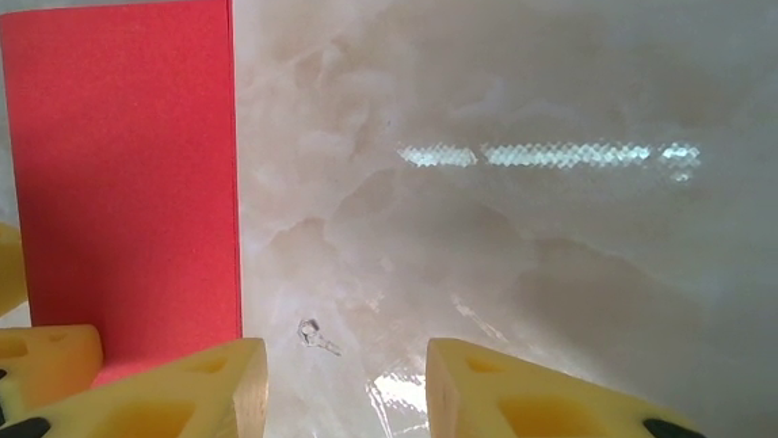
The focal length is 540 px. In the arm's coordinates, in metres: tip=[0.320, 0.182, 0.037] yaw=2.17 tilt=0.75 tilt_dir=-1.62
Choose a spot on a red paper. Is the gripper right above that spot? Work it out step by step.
Red paper: pixel (119, 91)
Going straight down, the gripper lands at: (424, 321)
Offset right in the picture ≈ -0.091 m
Offset up in the picture ≈ 0.055 m
Picture right, in the arm's axes = (cos(yaw), sin(yaw)) = (cos(2.17), sin(2.17)) = (-0.564, 0.826)
Picture up, in the arm's axes = (-sin(yaw), cos(yaw)) = (-0.826, -0.564)
Move = offset right × picture right + offset up × picture up = -0.091 × (-0.564, 0.826) + 0.055 × (-0.826, -0.564) = (0.006, -0.106) m
New position = tip + move = (0.320, 0.182) + (0.006, -0.106) = (0.326, 0.076) m
Length of the move = √(0.006² + (-0.106)²) = 0.106 m
Lined up (within 0.02 m)? 0.106 ≥ 0.02, so no
